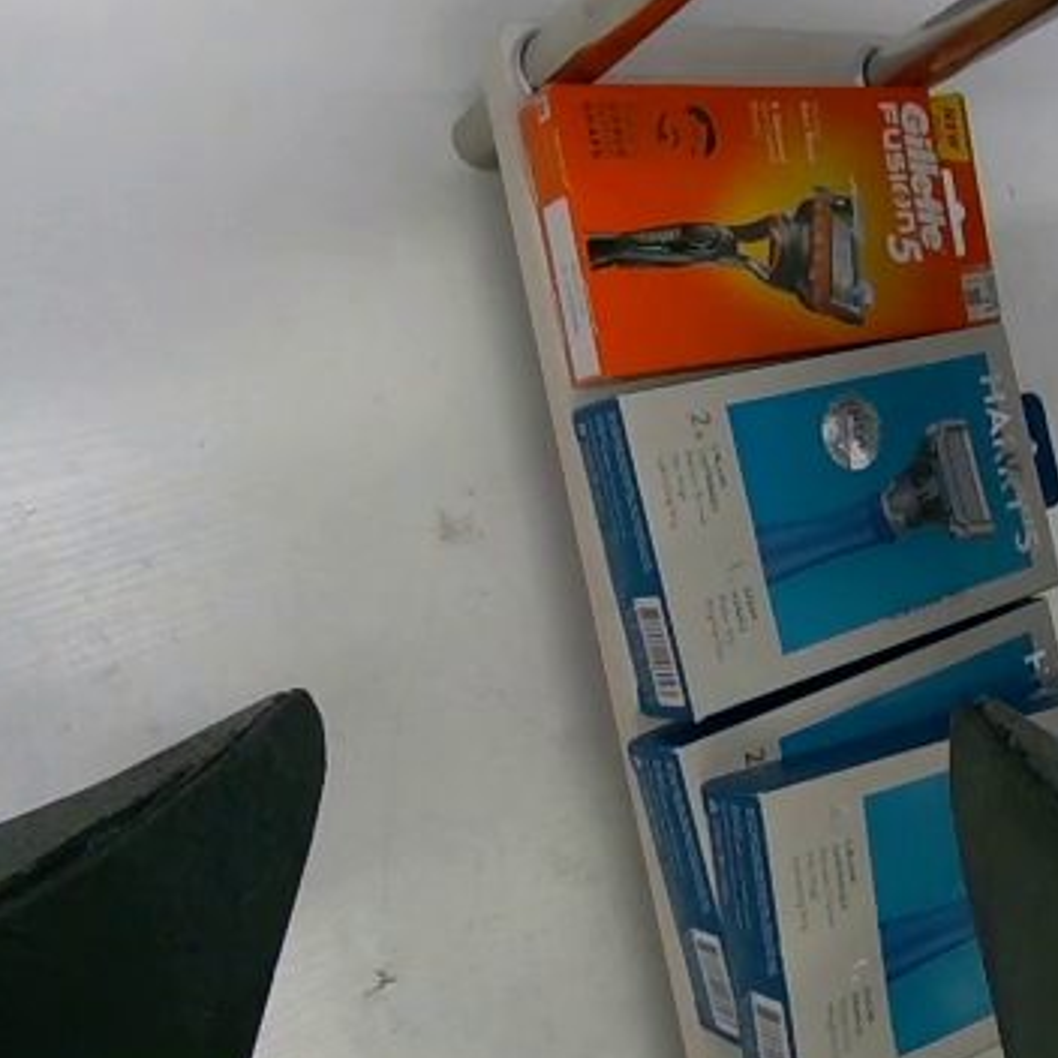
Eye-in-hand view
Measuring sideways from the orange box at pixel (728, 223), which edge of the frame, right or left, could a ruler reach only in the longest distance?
left
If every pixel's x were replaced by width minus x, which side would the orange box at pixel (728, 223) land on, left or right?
left
